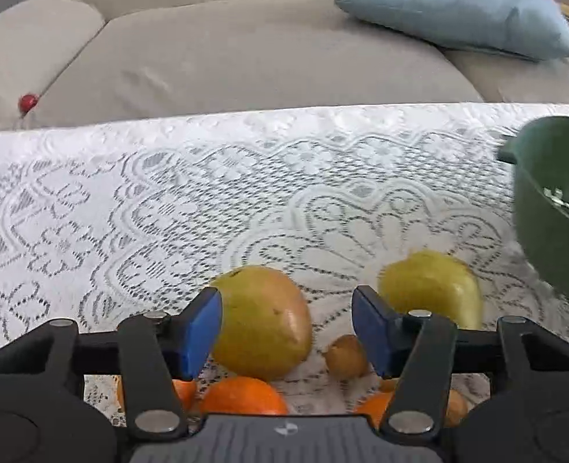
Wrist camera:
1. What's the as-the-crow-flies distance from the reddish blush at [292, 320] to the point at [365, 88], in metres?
Estimated: 0.431 m.
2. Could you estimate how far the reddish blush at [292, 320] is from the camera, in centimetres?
Estimated at 22.6 cm.
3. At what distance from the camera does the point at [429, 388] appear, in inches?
The point at [429, 388] sits about 2.9 in away.
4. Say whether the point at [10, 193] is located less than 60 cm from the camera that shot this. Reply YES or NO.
YES
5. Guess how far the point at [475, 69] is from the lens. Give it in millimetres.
Roughly 668 mm.
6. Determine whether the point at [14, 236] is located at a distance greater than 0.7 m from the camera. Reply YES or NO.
NO
